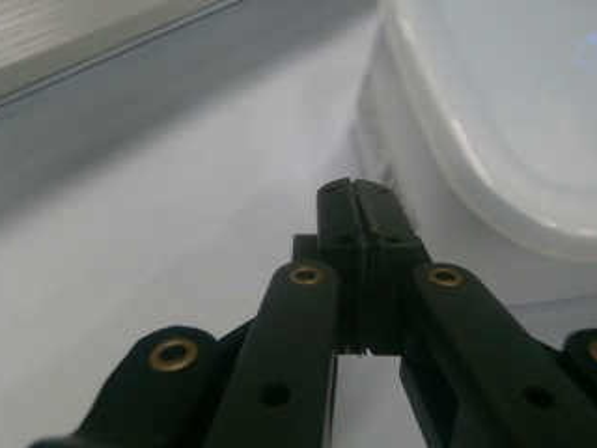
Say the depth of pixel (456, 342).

2 inches

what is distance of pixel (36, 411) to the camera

4 inches

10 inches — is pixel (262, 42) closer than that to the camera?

yep

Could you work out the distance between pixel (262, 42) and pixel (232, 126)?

2 inches

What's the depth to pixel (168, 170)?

6 inches

